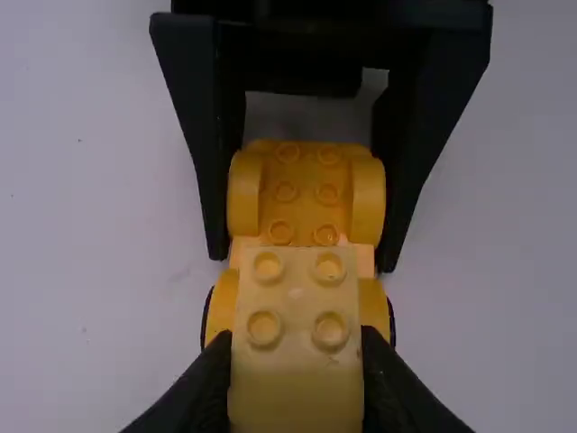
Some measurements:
<question>checking depth order, point 68,76 or the pale yellow block near 298,387 nearer the camera? Answer in a sentence.</question>
<answer>Comparing how far point 68,76 and the pale yellow block near 298,387 are from the camera, the nearer is the pale yellow block near 298,387.</answer>
<question>checking depth order, point 508,161 or point 253,296 nearer the camera? Answer in a sentence.</question>
<answer>Comparing how far point 508,161 and point 253,296 are from the camera, the nearer is point 253,296.</answer>
<question>checking depth order, point 301,279 or point 152,130 nearer the camera? Answer in a sentence.</question>
<answer>Comparing how far point 301,279 and point 152,130 are from the camera, the nearer is point 301,279.</answer>
<question>checking depth order, point 257,363 or point 442,251 nearer the camera? Answer in a sentence.</question>
<answer>Comparing how far point 257,363 and point 442,251 are from the camera, the nearer is point 257,363.</answer>
